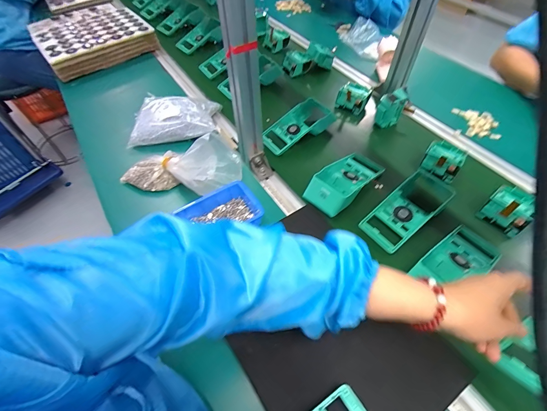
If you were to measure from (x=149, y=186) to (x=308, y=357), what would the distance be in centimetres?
44.7

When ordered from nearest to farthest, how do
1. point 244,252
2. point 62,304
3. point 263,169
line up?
point 62,304 < point 244,252 < point 263,169

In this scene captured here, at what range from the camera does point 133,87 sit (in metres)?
0.878

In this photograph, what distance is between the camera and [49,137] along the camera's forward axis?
169.9 centimetres

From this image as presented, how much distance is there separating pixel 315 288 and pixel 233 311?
3.30 inches

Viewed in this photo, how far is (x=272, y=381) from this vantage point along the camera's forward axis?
38.5 cm

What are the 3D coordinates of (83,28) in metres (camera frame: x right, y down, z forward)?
(-0.640, -0.596, 0.961)

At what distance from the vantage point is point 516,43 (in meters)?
0.780

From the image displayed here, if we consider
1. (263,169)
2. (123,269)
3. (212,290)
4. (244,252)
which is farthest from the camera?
(263,169)

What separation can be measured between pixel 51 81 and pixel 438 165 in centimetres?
141.2

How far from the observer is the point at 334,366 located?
38.4 centimetres

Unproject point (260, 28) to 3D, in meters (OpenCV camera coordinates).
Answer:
(-0.047, -0.632, 1.022)

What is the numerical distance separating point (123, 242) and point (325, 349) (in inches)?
11.83

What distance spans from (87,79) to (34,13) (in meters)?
0.567

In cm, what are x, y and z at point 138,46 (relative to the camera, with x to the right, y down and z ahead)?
(-43.3, -51.0, 91.9)

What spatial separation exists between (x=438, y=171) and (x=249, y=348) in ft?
1.692

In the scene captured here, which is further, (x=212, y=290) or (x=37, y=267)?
(x=212, y=290)

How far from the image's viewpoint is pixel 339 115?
0.772m

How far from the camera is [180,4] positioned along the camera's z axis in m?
1.117

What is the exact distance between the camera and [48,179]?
1.375 meters

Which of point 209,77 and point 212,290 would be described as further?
point 209,77

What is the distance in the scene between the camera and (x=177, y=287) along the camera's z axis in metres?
0.246
